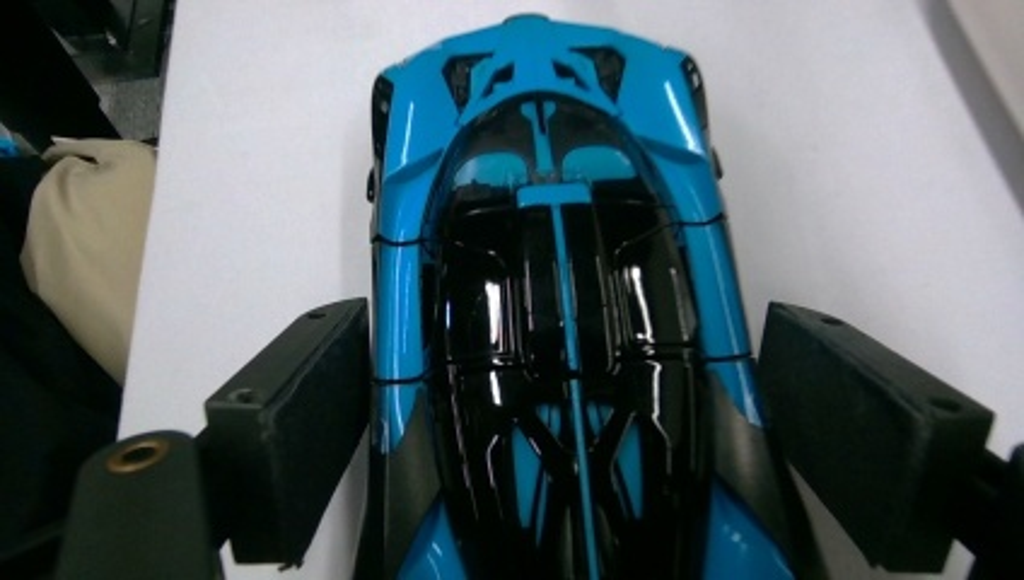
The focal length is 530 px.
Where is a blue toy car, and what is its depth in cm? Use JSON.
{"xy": [573, 462], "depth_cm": 6.6}
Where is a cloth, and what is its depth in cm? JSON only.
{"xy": [95, 192], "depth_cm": 23.5}
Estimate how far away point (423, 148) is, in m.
0.09
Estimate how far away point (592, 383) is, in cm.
6.8
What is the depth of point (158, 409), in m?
0.11
